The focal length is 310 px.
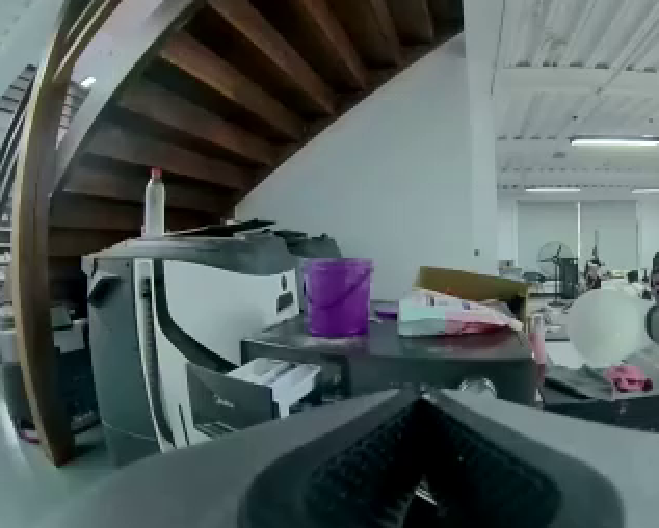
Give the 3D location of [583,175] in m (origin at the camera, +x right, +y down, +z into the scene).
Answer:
(3.367, -1.182, 3.219)

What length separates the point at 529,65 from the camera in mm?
1937

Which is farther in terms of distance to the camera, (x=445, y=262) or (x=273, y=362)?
(x=445, y=262)

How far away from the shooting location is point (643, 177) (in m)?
2.771

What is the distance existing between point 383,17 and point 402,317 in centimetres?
160.2

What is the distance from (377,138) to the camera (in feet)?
6.223

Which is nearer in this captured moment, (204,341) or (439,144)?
(204,341)

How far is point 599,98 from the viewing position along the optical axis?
2051 mm

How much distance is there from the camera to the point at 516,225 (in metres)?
4.163

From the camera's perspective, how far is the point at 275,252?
1.079 m

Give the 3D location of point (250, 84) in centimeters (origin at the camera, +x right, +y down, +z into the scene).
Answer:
(-45.0, -91.8, 152.4)

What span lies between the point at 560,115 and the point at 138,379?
3978 millimetres

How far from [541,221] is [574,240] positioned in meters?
0.615

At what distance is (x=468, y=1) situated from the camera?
1190mm

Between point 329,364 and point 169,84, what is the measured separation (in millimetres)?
1428

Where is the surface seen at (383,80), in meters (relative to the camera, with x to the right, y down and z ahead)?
(0.301, -1.187, 1.809)

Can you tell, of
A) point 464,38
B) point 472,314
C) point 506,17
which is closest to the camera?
point 472,314

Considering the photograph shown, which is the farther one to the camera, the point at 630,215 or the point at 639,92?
the point at 630,215

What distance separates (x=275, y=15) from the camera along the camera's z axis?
1.201m

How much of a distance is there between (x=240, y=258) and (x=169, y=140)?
1130 millimetres

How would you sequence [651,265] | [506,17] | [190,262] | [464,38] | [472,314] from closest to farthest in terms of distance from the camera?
[472,314]
[190,262]
[506,17]
[464,38]
[651,265]

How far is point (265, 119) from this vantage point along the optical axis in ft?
5.579

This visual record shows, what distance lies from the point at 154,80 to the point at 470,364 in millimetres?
1614
